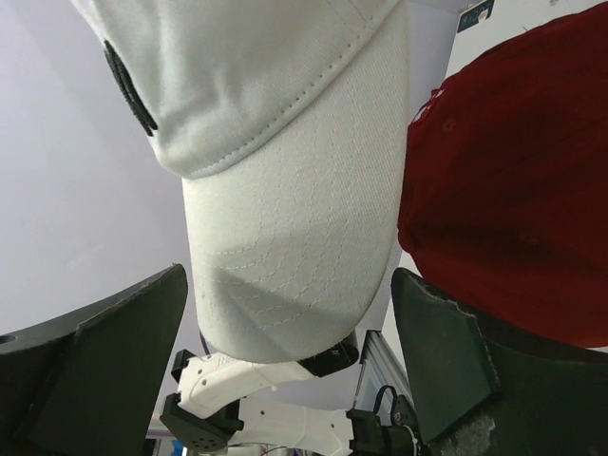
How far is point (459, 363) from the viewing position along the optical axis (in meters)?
0.09

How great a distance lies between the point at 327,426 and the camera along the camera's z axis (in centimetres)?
58.5

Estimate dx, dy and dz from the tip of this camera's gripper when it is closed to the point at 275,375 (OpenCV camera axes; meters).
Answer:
(-0.027, 0.149, 0.283)

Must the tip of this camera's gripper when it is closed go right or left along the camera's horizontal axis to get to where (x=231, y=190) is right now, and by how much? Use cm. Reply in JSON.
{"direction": "left", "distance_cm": 1.9}

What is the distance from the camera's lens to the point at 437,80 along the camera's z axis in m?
0.80

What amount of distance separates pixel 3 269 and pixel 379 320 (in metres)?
0.86

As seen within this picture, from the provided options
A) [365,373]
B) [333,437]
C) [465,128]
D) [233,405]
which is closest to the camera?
[465,128]

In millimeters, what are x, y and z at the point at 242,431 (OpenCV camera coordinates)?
(-87, 280, 522)

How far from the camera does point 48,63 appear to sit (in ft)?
2.30

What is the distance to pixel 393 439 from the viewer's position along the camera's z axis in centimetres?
63.1

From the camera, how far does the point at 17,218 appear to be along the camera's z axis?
2.523 feet

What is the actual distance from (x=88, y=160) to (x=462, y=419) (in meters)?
0.85

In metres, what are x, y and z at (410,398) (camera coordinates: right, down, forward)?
(0.204, 0.315, 0.706)

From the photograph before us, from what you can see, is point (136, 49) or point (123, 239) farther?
point (123, 239)

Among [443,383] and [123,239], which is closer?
[443,383]

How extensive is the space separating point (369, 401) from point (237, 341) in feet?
2.81

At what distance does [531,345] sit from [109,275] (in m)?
0.90

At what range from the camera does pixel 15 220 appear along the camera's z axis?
77.0cm

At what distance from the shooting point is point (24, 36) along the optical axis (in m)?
0.68

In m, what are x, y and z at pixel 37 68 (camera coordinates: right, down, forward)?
(-0.509, -0.314, 0.701)

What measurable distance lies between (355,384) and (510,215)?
3.003ft

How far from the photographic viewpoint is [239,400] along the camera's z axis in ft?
1.74

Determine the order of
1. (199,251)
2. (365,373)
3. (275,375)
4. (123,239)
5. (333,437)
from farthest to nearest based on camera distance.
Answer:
(365,373), (123,239), (333,437), (275,375), (199,251)

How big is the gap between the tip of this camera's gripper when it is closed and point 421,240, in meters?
0.10

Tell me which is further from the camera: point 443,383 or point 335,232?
point 335,232

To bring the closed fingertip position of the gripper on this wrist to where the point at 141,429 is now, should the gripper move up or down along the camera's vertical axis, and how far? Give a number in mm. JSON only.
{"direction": "down", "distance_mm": 41}

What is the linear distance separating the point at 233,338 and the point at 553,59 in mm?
187
